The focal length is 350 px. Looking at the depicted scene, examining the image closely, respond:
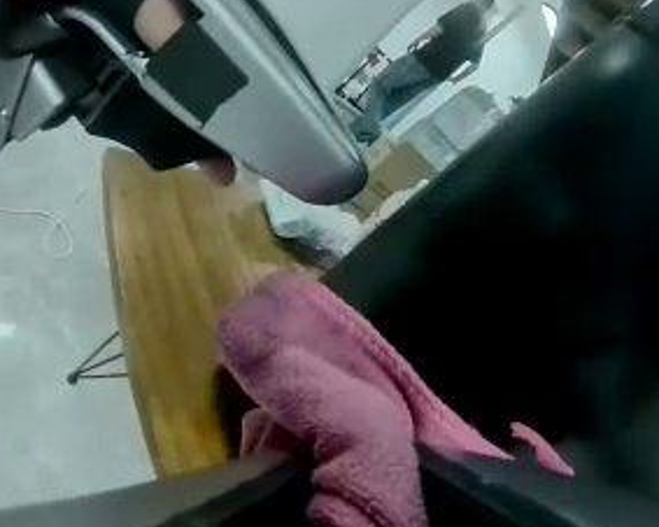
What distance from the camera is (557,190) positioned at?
0.586 feet

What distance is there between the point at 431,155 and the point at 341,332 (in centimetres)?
255.5

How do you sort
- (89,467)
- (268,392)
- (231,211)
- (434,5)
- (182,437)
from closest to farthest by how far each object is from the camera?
1. (268,392)
2. (182,437)
3. (231,211)
4. (89,467)
5. (434,5)

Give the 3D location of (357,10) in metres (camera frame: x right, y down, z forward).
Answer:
(0.224, -2.398, 2.931)

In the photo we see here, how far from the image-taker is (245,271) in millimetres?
515

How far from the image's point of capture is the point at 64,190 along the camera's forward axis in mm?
1304

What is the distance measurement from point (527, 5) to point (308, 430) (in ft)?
14.997

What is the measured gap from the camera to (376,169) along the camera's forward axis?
2.086 meters

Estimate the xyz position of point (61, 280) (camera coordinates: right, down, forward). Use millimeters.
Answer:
(-971, 57, 1124)

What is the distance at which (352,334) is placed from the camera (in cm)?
11.2

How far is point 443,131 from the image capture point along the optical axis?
236.0cm

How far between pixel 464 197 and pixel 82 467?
1226 mm

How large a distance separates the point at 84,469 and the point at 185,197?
92.9 centimetres

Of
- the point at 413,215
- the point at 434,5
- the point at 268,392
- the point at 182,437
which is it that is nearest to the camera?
the point at 268,392

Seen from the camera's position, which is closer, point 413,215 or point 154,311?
point 413,215

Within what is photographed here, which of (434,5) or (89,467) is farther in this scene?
(434,5)

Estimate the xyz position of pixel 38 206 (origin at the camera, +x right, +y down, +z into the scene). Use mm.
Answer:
(-1152, -229, 1186)

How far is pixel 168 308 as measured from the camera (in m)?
0.397

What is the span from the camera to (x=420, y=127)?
8.163 ft

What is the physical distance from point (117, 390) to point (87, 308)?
1.038 ft

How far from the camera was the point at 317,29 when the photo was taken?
2.978 meters

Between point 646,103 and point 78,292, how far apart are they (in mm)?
1489
